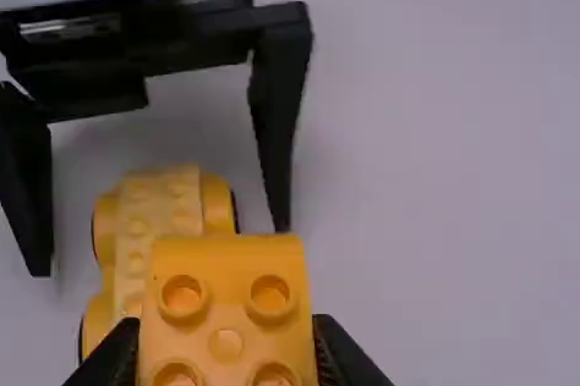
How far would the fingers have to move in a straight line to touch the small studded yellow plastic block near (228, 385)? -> 1.2 cm
